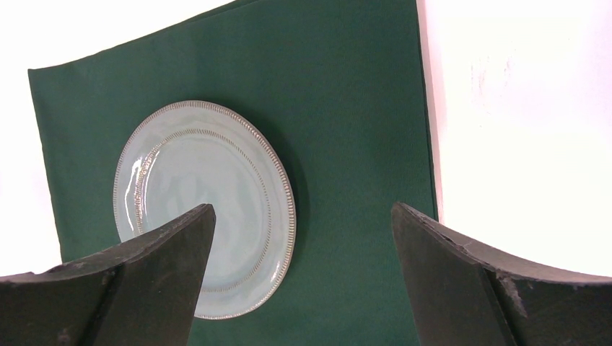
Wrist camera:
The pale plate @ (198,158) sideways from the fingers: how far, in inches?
Roughly 4.2 in to the left for the pale plate @ (198,158).
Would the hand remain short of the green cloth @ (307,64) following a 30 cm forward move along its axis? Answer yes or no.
no
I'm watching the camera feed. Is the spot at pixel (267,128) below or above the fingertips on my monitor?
In the image, the spot at pixel (267,128) is above the fingertips.
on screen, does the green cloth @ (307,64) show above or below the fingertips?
The green cloth @ (307,64) appears above the fingertips in the frame.
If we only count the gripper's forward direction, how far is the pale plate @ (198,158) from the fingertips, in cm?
About 13.2 cm, forward only.
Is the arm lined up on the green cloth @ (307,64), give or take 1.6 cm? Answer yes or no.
no
